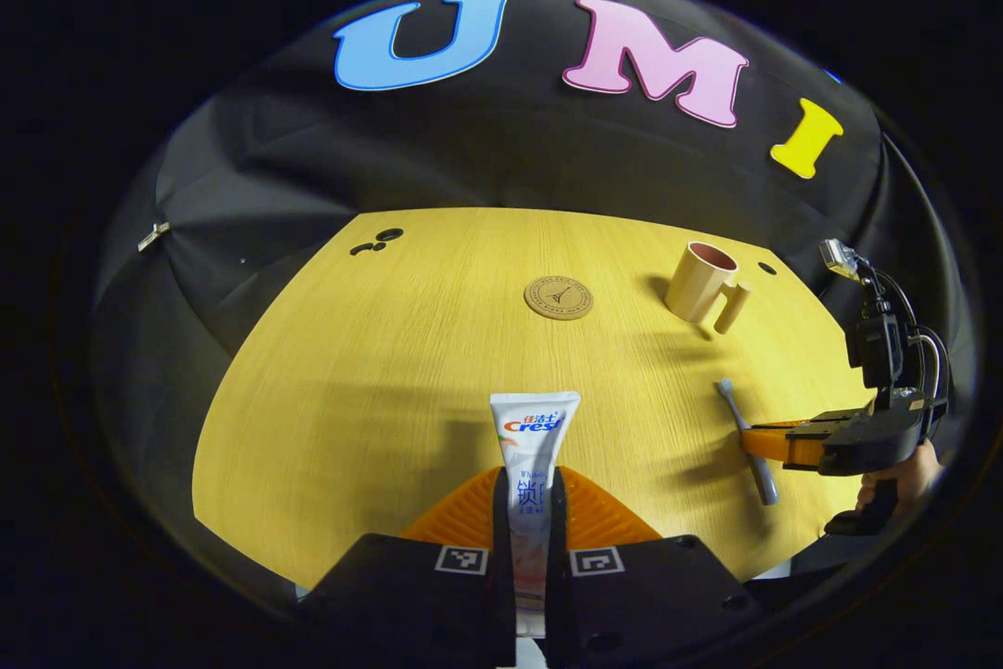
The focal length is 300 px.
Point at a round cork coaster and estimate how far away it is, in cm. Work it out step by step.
Location: (559, 298)
Endpoints: (523, 298), (592, 298)
Apparent size = 592 − 523 = 69 px
Actual size ≈ 9.5 cm
Distance from the camera = focal length × actual size / apparent size = 300 × 9.5 / 69 = 41.3 cm
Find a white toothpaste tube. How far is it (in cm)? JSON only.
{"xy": [533, 446], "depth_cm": 13.1}
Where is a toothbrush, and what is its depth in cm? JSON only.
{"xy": [739, 418], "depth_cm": 27.4}
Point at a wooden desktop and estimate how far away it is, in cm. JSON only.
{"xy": [386, 372], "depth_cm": 27.7}
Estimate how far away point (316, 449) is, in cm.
20.4
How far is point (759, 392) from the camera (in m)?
0.303
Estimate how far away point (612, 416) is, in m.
0.272
